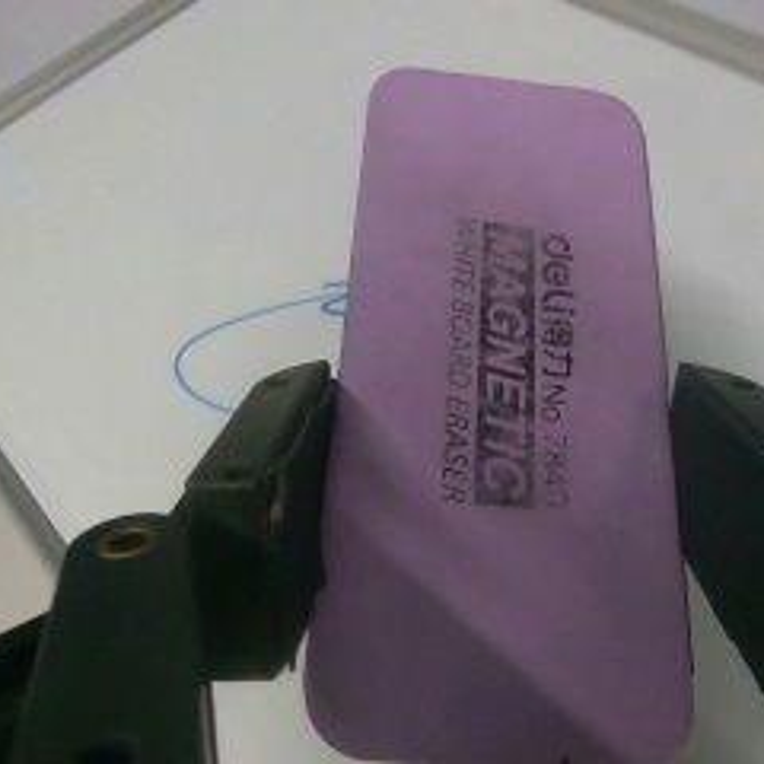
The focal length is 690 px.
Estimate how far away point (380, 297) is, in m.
0.10
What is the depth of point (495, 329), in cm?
9.6
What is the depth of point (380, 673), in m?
0.08
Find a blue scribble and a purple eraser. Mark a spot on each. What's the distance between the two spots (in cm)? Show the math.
Blue scribble: at (326, 297), depth ≈ 19.5 cm
Purple eraser: at (501, 647), depth ≈ 8.2 cm
Difference in the image plane ≈ 6.7 cm
Depth difference = 19.5 - 8.2 = 11.3 cm
Distance = √(difference in the image plane² + depth difference²) = √(6.7² + 11.3²) = 13.1 cm
